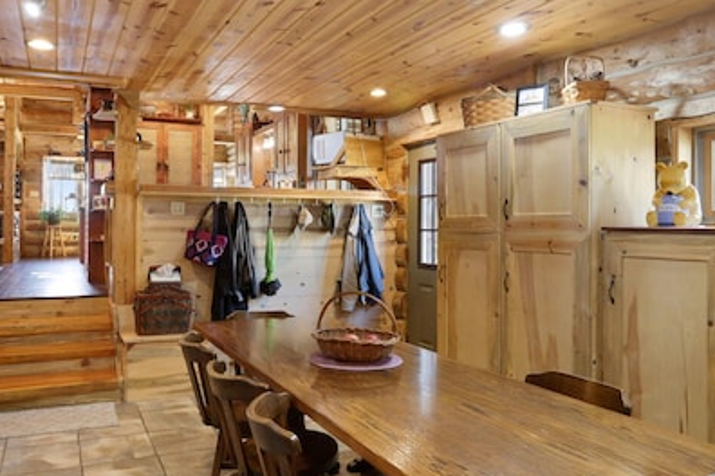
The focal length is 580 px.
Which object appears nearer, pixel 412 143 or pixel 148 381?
pixel 148 381

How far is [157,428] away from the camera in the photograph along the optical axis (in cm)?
373

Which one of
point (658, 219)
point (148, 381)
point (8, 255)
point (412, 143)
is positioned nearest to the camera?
point (658, 219)

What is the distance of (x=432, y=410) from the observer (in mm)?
1803

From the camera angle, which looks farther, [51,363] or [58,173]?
[58,173]

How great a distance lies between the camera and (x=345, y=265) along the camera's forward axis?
18.2 feet

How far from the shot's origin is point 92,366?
14.6ft

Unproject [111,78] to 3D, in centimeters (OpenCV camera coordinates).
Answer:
(-189, -122, 429)

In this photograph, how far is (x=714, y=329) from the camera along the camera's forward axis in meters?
2.63

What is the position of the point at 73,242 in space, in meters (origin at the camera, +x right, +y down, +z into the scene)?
(-6.22, 0.10, 12.09)

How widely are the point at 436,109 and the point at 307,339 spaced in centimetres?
288

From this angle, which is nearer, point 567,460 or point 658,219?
point 567,460

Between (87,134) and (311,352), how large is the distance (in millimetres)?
5966

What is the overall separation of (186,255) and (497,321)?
8.71ft

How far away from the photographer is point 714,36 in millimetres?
3121

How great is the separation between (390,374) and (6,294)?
14.6ft

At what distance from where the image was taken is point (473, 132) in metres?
3.89

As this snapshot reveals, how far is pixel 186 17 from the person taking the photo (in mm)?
3109

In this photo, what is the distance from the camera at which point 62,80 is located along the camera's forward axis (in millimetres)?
4207

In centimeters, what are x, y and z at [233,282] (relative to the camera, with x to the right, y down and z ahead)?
(-108, 38, 492)

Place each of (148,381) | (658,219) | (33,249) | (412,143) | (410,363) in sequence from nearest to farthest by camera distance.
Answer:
(410,363), (658,219), (148,381), (412,143), (33,249)

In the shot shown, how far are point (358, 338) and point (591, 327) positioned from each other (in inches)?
54.2

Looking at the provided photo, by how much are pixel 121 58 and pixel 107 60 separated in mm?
123
